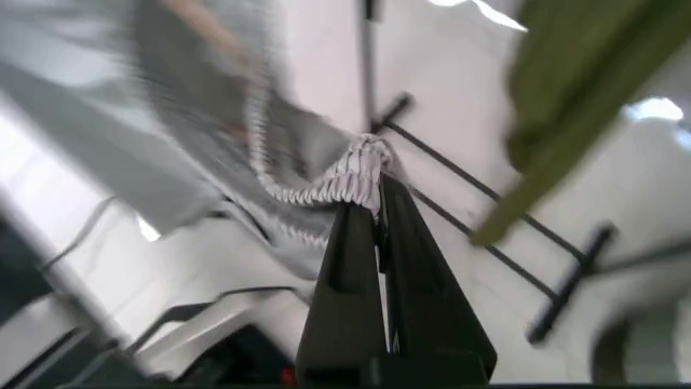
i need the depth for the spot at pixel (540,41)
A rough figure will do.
52 cm.

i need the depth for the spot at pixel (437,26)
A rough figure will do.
136 cm.

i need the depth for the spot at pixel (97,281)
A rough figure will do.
102 cm.

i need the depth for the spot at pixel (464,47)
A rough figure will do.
130 cm.

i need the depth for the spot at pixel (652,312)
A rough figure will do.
69 cm.

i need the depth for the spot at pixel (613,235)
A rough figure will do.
95 cm.

